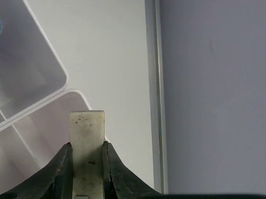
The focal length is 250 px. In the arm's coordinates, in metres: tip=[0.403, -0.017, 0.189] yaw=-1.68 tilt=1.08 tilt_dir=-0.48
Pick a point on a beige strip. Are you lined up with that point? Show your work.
Beige strip: at (86, 126)
Spot straight below the gripper: (16, 145)
Offset right in the image ≈ -0.007 m, after correcting for the viewing angle (in raw pixels, the point is right of the landing spot)
Offset up in the image ≈ 0.012 m
Image right, in the arm's axes = (cos(yaw), sin(yaw)) = (cos(-1.68), sin(-1.68)) = (-0.109, -0.994)
Image up, in the arm's axes = (-sin(yaw), cos(yaw)) = (0.994, -0.109)
Move = offset right × image right + offset up × image up = -0.007 × (-0.109, -0.994) + 0.012 × (0.994, -0.109) = (0.013, 0.006) m
New position = tip + move = (0.403, -0.017) + (0.013, 0.006) = (0.416, -0.011) m
Distance to move = √(0.013² + 0.006²) = 0.014 m
Lined up (within 0.02 m)? 0.014 < 0.02, so yes
